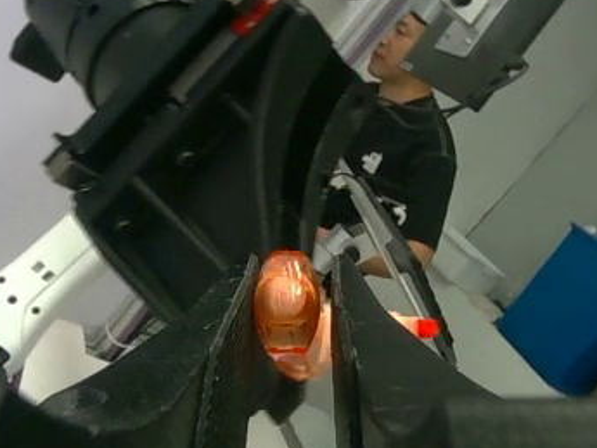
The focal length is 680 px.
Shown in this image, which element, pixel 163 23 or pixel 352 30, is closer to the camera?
pixel 163 23

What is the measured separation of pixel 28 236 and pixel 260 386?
2.184ft

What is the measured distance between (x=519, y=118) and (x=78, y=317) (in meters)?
2.56

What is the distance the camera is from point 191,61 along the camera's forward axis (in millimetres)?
218

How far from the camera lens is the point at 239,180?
0.21m

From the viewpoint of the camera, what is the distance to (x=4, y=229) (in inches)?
30.35

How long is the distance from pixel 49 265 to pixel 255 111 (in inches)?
14.19

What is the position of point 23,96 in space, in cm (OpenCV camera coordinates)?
(-28.6, -13.3, 70.3)

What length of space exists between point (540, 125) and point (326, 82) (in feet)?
9.98

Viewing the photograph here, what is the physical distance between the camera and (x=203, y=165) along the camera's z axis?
22.0 cm

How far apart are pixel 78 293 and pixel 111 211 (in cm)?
33.7

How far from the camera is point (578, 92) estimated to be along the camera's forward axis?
9.922 ft

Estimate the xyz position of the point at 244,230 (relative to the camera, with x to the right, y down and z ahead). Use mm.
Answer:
(-16, 2, 206)

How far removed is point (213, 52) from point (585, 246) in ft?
8.34

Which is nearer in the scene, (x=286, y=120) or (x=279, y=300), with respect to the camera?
(x=279, y=300)

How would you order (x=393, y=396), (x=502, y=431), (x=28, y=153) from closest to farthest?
(x=502, y=431)
(x=393, y=396)
(x=28, y=153)

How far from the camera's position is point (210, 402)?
101 millimetres

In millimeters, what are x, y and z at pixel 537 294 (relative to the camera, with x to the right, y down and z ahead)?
(906, 267, 2540)

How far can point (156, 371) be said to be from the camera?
8.7cm

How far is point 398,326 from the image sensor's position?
10.3cm

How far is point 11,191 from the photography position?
29.63 inches

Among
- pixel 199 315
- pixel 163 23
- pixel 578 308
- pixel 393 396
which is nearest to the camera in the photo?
pixel 393 396
